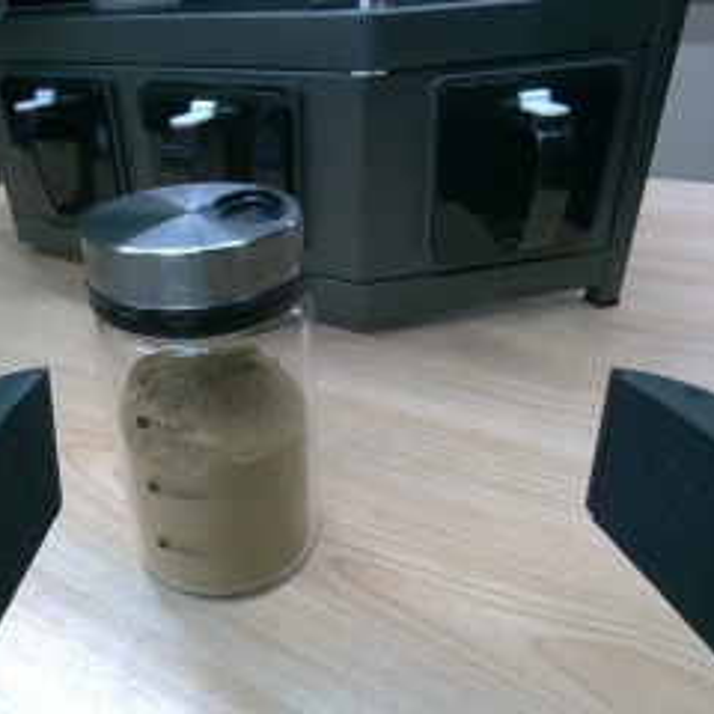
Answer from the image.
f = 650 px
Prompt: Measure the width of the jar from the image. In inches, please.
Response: 2.2 inches

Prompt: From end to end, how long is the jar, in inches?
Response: 4.7 inches

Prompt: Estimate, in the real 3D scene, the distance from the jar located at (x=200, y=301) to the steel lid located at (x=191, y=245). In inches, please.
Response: 0.5 inches

